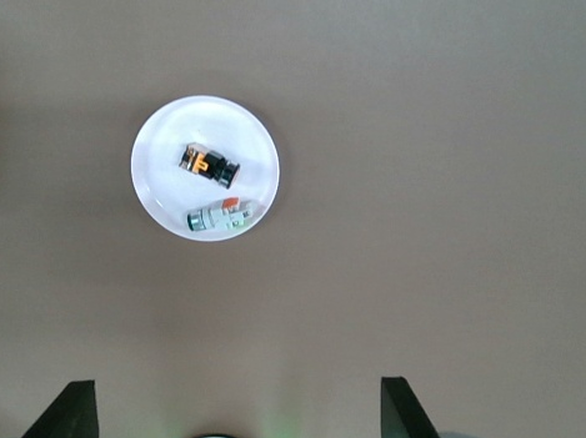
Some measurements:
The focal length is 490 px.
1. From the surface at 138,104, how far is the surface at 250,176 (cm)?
about 16.4 centimetres
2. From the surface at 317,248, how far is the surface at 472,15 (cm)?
about 33.7 centimetres
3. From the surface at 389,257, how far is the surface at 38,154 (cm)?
about 47.6 centimetres
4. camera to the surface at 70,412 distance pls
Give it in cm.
about 12.8 centimetres
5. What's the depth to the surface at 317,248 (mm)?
about 650 millimetres
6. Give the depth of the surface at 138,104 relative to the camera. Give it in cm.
about 58.1 centimetres
